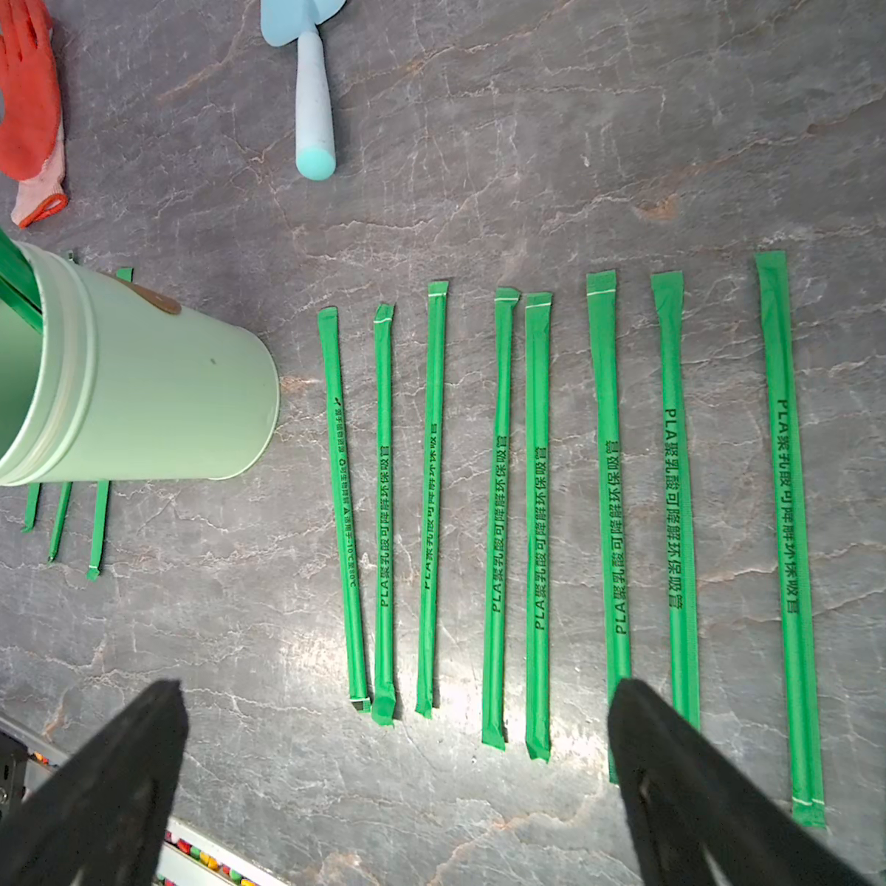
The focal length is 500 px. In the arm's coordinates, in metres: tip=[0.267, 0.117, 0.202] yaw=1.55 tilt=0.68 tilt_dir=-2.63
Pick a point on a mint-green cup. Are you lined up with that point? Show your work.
Mint-green cup: pixel (155, 400)
Spot straight below the gripper: (528, 572)
Error right in the image ≈ -0.171 m
Error up in the image ≈ 0.080 m
Image right, in the arm's axes = (cos(yaw), sin(yaw)) = (cos(1.55), sin(1.55)) = (0.021, 1.000)
Image up, in the arm's axes = (-sin(yaw), cos(yaw)) = (-1.000, 0.021)
Move = error right × image right + error up × image up = -0.171 × (0.021, 1.000) + 0.080 × (-1.000, 0.021) = (-0.084, -0.169) m
Target = tip + move = (0.267, 0.117) + (-0.084, -0.169) = (0.183, -0.052) m
Distance to move = √((-0.084)² + (-0.169)²) = 0.189 m
Lined up (within 0.02 m)? 0.189 ≥ 0.02, so no
